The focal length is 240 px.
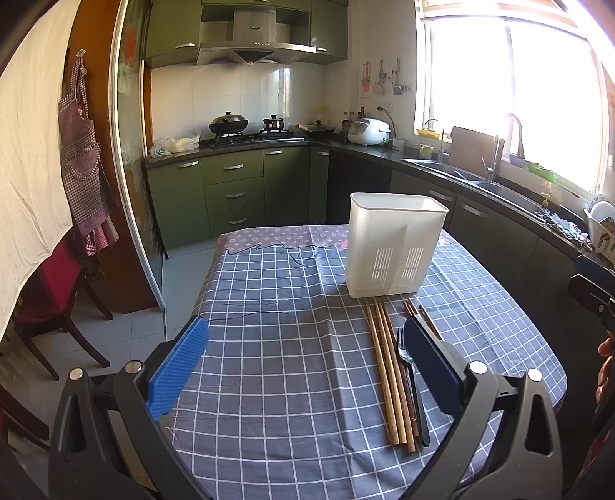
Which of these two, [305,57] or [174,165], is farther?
[305,57]

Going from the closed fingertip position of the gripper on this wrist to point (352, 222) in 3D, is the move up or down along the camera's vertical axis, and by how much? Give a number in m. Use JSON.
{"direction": "up", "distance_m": 0.078}

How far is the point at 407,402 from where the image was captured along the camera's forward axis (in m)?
0.224

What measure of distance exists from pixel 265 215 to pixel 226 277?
1.558 m

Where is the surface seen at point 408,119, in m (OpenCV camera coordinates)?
(0.780, -1.004, 1.473)

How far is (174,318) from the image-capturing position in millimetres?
1209

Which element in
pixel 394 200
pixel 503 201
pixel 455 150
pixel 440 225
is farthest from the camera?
pixel 455 150

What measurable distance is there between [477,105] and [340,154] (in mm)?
1057

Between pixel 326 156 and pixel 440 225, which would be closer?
pixel 440 225

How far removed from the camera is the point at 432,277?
43.0cm

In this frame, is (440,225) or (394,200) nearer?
(440,225)

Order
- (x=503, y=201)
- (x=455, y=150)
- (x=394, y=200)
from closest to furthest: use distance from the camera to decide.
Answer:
1. (x=394, y=200)
2. (x=503, y=201)
3. (x=455, y=150)

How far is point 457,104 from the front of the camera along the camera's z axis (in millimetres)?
1145

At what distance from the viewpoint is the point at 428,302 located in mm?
371

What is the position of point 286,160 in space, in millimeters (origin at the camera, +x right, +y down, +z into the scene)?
(-154, -718, 1762)

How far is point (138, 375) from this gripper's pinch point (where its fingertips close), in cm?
9.2

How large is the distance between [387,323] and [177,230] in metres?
1.717

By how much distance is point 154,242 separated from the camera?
4.566ft

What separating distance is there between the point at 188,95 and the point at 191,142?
0.515 meters

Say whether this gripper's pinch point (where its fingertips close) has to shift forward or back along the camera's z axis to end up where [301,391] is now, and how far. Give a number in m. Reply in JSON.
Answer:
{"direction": "forward", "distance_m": 0.115}

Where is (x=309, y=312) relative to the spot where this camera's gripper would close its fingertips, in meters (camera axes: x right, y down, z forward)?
(0.006, 0.059, 0.230)

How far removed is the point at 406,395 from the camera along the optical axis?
23.4cm

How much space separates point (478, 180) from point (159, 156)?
6.948 feet

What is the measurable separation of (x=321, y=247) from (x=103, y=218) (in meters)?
1.069

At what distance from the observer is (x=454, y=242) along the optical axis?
1.839 ft

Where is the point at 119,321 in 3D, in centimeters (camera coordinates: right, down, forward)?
(-117.2, 43.9, 110.0)

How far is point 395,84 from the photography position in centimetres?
142.3
